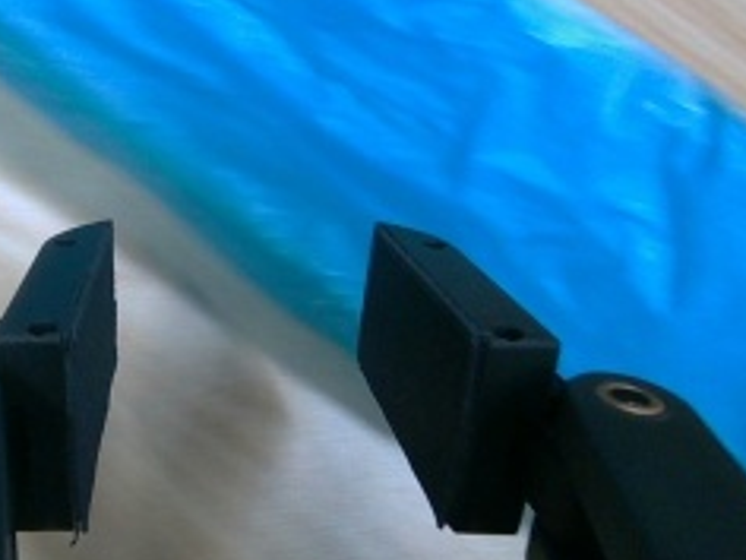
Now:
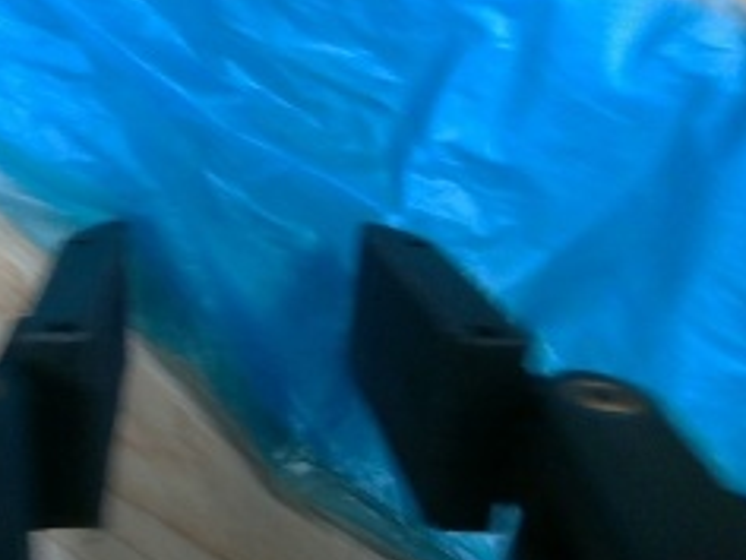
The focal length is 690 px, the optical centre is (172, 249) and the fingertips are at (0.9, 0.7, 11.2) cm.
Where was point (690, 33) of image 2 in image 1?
[662, 92]
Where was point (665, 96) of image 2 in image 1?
[647, 146]
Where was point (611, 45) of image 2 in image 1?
[605, 99]
